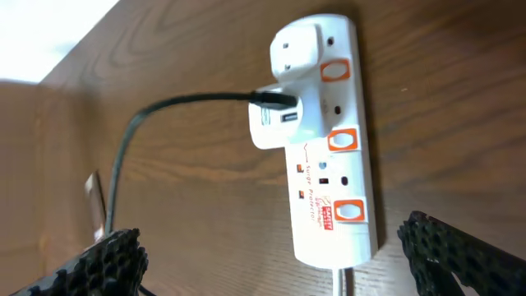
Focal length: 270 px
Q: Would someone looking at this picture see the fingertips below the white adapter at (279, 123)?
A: Yes
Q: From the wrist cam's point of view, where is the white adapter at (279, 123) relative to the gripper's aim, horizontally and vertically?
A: Right 1.4cm / up 0.5cm
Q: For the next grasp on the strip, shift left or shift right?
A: Right
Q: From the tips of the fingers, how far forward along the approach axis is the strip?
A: 8.6cm
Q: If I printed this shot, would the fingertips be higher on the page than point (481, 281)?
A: Yes
